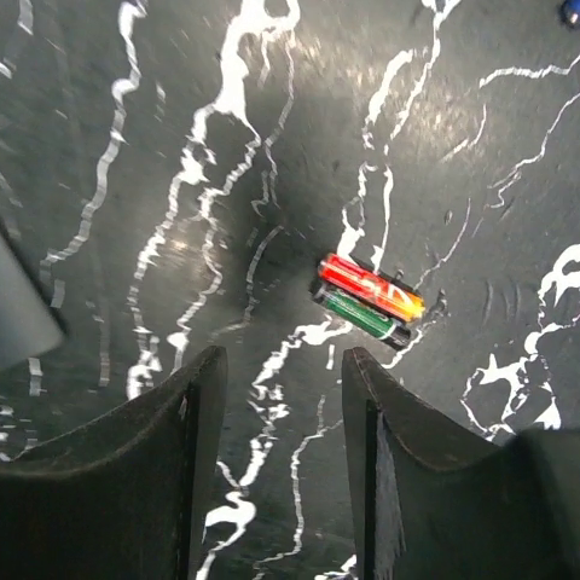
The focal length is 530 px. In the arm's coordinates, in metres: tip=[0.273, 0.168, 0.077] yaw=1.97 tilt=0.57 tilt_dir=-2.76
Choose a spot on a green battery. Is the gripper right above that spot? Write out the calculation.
Green battery: pixel (331, 296)
Spot straight below the gripper: (285, 291)
Error right in the image ≈ 0.019 m
Error up in the image ≈ -0.001 m
Image right, in the arm's axes = (cos(yaw), sin(yaw)) = (cos(1.97), sin(1.97)) = (-0.389, 0.921)
Image up, in the arm's axes = (-sin(yaw), cos(yaw)) = (-0.921, -0.389)
Move = error right × image right + error up × image up = 0.019 × (-0.389, 0.921) + (-0.001) × (-0.921, -0.389) = (-0.006, 0.018) m
Target = tip + move = (0.273, 0.168) + (-0.006, 0.018) = (0.267, 0.186) m
Distance to move = √((-0.006)² + 0.018²) = 0.019 m
Lined up (within 0.02 m)? 0.019 < 0.02, so yes
